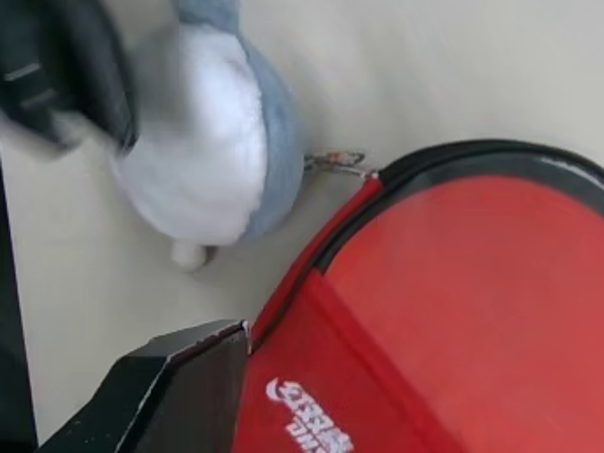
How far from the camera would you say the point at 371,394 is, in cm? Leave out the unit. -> 25.6
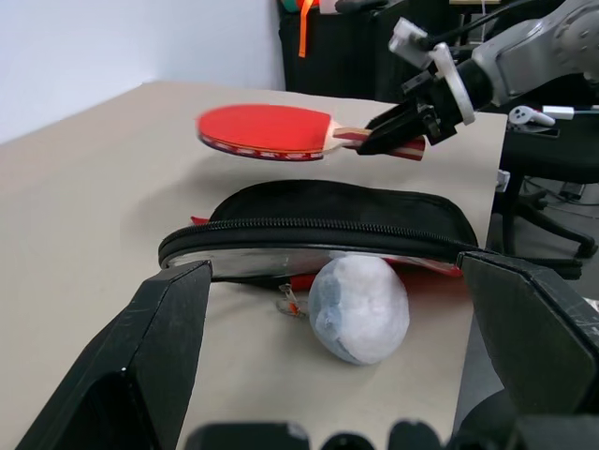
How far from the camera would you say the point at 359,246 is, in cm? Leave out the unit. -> 15.4
